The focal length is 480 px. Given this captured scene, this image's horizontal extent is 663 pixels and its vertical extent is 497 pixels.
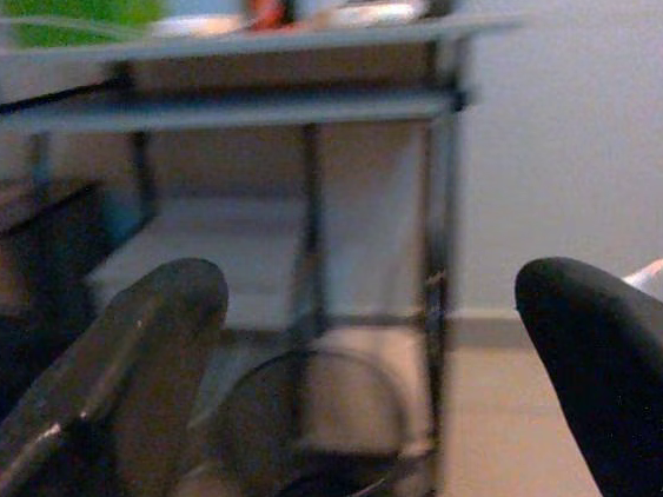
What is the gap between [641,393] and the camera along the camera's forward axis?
6.6cm

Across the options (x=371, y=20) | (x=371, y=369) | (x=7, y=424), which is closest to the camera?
(x=7, y=424)

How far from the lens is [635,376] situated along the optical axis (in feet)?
0.22

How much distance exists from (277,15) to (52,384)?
734 mm

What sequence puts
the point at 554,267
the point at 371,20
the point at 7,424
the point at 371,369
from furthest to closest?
the point at 371,369 → the point at 371,20 → the point at 554,267 → the point at 7,424

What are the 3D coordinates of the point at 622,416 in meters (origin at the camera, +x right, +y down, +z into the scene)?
(0.043, 0.025, 0.070)

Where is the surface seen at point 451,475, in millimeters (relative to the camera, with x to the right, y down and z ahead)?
(217, 409, 861)

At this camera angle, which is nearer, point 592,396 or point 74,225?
point 592,396

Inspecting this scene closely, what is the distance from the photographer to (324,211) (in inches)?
38.53

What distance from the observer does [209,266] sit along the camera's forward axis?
0.10 m

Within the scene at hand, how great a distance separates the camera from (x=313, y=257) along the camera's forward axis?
100.4 cm

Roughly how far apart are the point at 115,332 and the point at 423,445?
86.9 centimetres

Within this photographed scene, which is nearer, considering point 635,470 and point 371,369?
point 635,470

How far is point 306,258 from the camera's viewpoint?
3.244ft

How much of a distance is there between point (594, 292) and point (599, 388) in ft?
0.05

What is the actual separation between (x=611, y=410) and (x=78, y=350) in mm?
79

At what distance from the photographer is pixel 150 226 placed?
37.76 inches

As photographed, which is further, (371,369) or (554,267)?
(371,369)

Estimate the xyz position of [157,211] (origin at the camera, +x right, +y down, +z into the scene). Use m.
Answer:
(-0.366, -0.078, 0.997)

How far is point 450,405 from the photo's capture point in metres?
0.97

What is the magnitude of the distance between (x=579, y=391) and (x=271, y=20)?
0.72 meters

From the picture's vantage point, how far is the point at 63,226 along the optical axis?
902 millimetres
